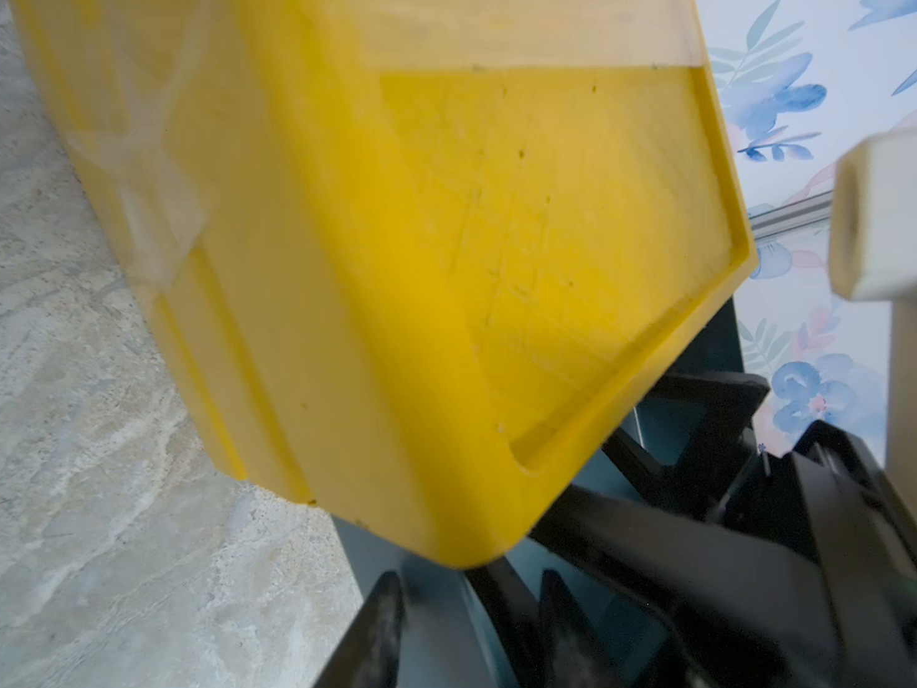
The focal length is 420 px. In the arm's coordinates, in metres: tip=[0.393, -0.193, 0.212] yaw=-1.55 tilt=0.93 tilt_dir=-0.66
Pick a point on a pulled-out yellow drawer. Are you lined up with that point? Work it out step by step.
Pulled-out yellow drawer: pixel (406, 173)
Where the gripper would land if it went straight down: (252, 499)
Gap right in the image ~ -0.041 m, after correcting for the viewing angle (in raw pixels, the point is right of the landing spot)
Gap up in the image ~ 0.063 m
Image right, in the arm's axes = (cos(yaw), sin(yaw)) = (cos(-1.55), sin(-1.55)) = (0.021, -1.000)
Image up, in the arm's axes = (-sin(yaw), cos(yaw)) = (1.000, 0.021)
Move = gap right * image right + gap up * image up = -0.041 * (0.021, -1.000) + 0.063 * (1.000, 0.021) = (0.062, 0.042) m
Target = tip + move = (0.393, -0.193) + (0.062, 0.042) = (0.455, -0.151) m
Distance to move = sqrt(0.062**2 + 0.042**2) = 0.075 m
Lined up (within 0.02 m)? 0.075 >= 0.02, so no
